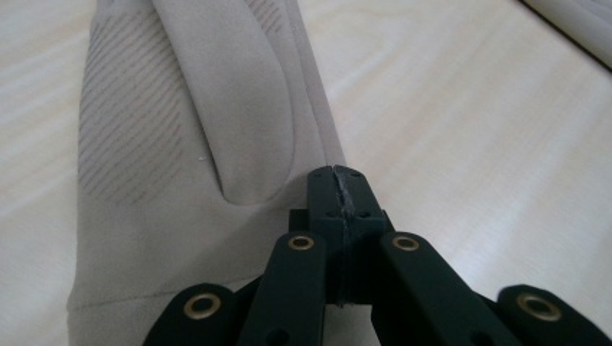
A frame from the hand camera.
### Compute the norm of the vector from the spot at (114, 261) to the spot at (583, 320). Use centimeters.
10.5 centimeters.

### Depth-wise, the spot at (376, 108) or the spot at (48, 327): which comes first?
The spot at (48, 327).

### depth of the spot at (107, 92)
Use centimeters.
10.1 centimeters.

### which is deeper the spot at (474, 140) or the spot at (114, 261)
The spot at (474, 140).

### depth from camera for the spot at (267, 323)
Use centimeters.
5.0 centimeters.

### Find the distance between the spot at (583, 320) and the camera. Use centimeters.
5.3 centimeters.

